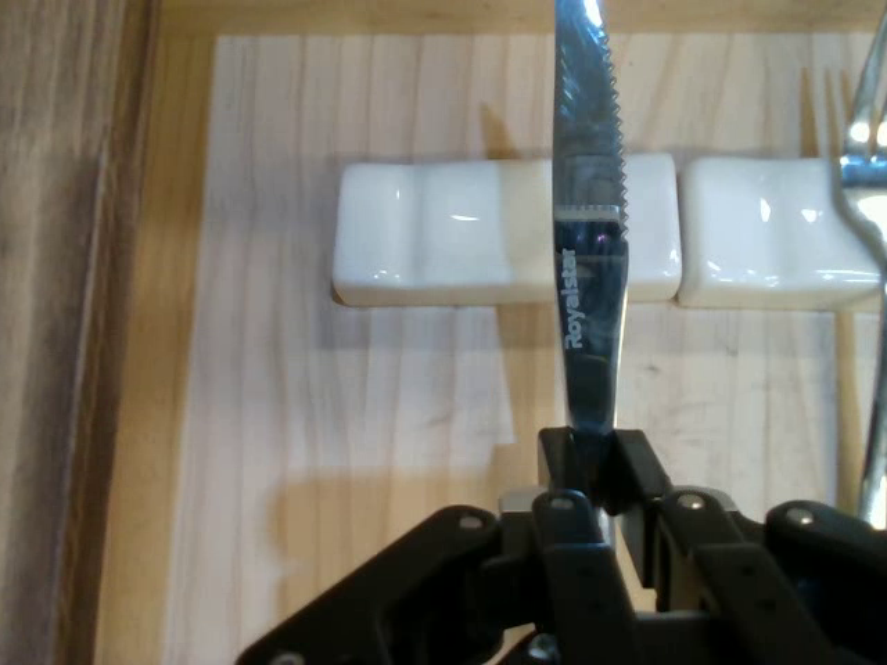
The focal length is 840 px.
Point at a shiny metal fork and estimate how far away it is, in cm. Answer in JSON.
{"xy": [864, 160], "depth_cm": 24.1}
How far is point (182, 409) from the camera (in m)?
0.27
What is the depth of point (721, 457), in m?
0.26
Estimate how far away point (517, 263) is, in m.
0.25
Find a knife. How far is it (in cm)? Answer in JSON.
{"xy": [586, 162], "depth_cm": 17.2}
